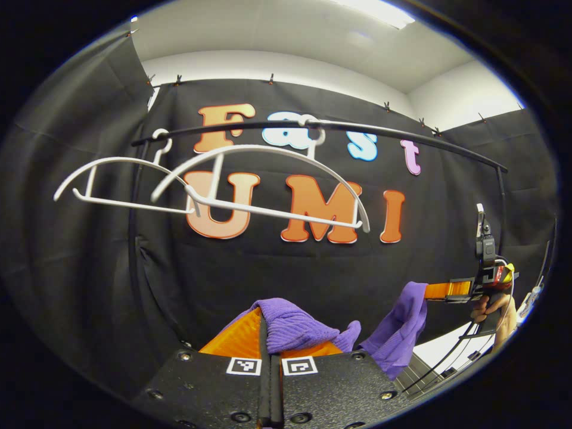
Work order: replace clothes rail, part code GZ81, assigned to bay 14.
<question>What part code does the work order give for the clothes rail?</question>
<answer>The part code for the clothes rail is GZ81.</answer>
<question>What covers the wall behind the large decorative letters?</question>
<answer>The wall behind the letters is covered with black fabric.</answer>
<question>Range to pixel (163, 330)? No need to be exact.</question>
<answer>roughly 58 centimetres</answer>
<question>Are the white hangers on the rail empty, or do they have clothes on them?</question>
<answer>The white hangers are empty.</answer>
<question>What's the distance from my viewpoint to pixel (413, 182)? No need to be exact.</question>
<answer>roughly 85 centimetres</answer>
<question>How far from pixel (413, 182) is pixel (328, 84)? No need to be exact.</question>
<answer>roughly 91 centimetres</answer>
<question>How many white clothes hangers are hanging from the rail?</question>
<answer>Two</answer>
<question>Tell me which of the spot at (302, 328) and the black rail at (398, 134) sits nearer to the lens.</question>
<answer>the spot at (302, 328)</answer>
